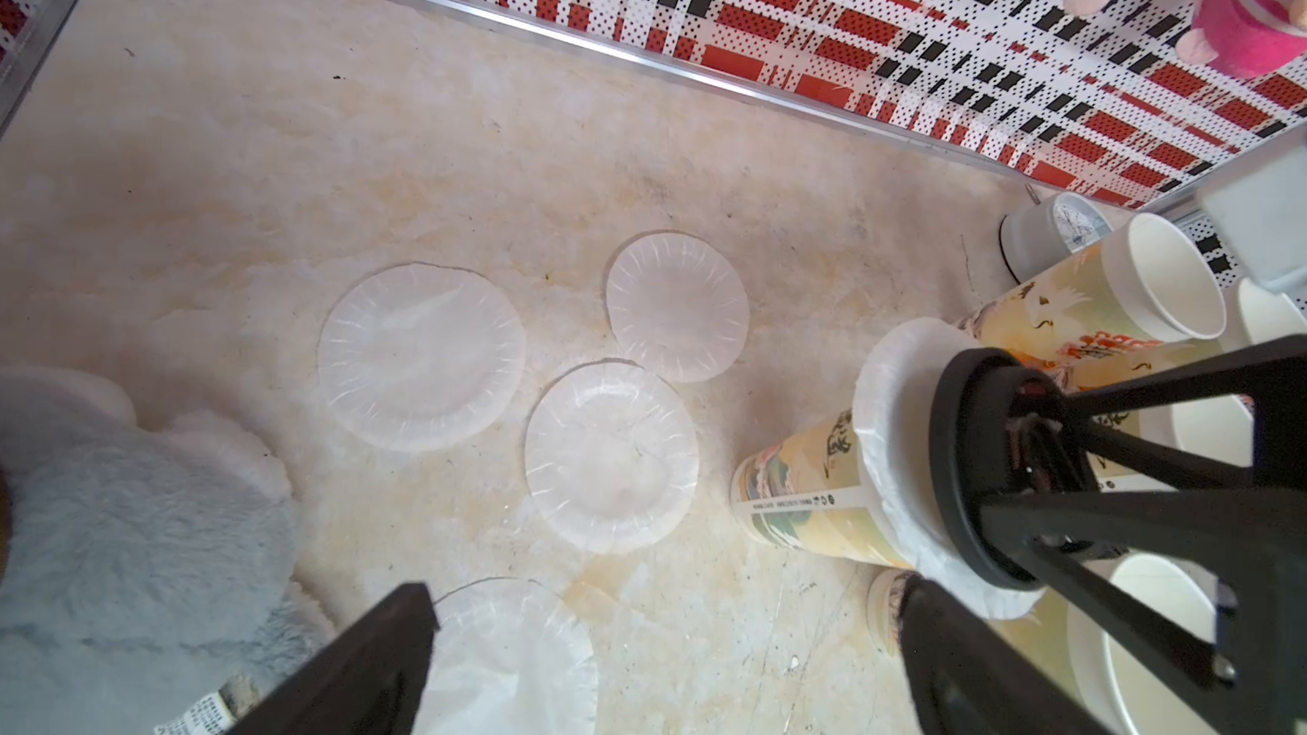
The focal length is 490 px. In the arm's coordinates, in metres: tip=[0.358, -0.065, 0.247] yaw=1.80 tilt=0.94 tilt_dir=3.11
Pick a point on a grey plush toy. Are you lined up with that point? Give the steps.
Grey plush toy: pixel (106, 501)
Going straight down, the gripper lands at: (536, 578)
Gap right in the picture: about -0.159 m
Gap up in the picture: about 0.026 m
Picture right, in the arm's axes = (cos(yaw), sin(yaw)) = (cos(1.80), sin(1.80)) = (-0.227, 0.974)
Picture up, in the arm's axes = (-sin(yaw), cos(yaw)) = (-0.974, -0.227)
Move = gap right * picture right + gap up * picture up = -0.159 * (-0.227, 0.974) + 0.026 * (-0.974, -0.227) = (0.011, -0.161) m
Target = tip + move = (0.358, -0.065) + (0.011, -0.161) = (0.369, -0.226) m
Distance to move = sqrt(0.011^2 + (-0.161)^2) = 0.161 m
Lined up (within 0.02 m)? 0.161 >= 0.02, so no
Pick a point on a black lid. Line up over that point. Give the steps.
Black lid: pixel (972, 472)
Going straight down, the gripper lands at: (536, 578)
Gap right in the picture: about 0.136 m
Gap up in the picture: about 0.036 m
Picture right, in the arm's axes = (cos(yaw), sin(yaw)) = (cos(1.80), sin(1.80)) = (-0.227, 0.974)
Picture up, in the arm's axes = (-sin(yaw), cos(yaw)) = (-0.974, -0.227)
Move = gap right * picture right + gap up * picture up = 0.136 * (-0.227, 0.974) + 0.036 * (-0.974, -0.227) = (-0.066, 0.124) m
Target = tip + move = (0.358, -0.065) + (-0.066, 0.124) = (0.292, 0.059) m
Distance to move = sqrt((-0.066)^2 + 0.124^2) = 0.140 m
Lined up before the move (within 0.02 m)? 0.140 >= 0.02, so no
